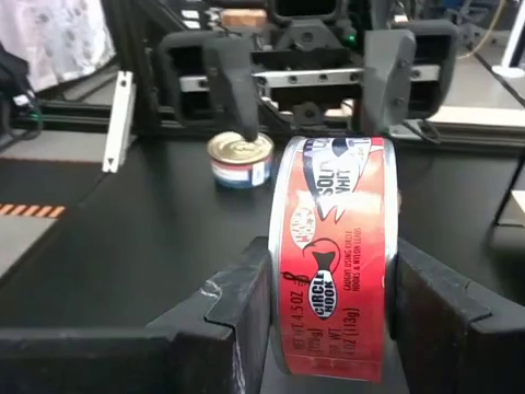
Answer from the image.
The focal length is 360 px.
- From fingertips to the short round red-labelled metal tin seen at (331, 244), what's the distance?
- Looks like 0.018 meters.
